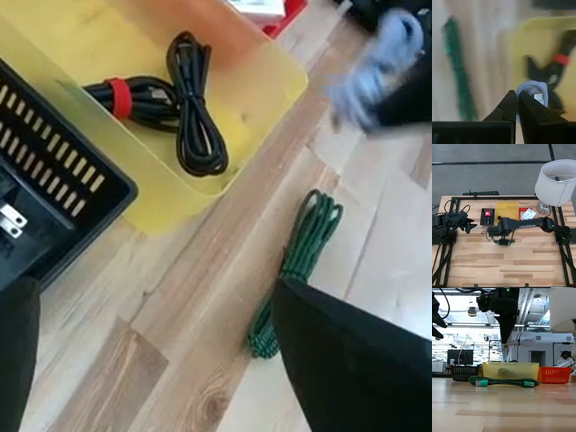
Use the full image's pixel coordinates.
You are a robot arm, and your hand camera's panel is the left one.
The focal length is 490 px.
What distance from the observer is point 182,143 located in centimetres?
33.8

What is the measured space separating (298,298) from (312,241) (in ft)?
0.98

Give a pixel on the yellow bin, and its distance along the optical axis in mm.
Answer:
[82,9], 399 mm

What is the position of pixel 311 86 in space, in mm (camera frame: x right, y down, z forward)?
(94, -134, 532)

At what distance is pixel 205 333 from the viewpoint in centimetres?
31.2

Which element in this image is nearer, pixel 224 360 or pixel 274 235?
pixel 224 360

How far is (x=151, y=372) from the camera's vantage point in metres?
0.28

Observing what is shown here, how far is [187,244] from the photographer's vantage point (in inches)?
13.36

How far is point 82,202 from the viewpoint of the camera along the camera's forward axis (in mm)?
282

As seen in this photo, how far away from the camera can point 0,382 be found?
0.249ft

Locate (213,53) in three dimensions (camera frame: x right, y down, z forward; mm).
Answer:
(-4, -137, 418)

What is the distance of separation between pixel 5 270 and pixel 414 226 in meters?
0.39

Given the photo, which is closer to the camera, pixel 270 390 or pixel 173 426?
pixel 173 426

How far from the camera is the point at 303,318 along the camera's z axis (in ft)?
0.32

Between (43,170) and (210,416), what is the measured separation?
0.17 metres

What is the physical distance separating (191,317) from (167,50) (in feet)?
0.78

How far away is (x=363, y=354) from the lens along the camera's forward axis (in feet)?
0.26

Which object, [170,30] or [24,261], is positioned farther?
[170,30]
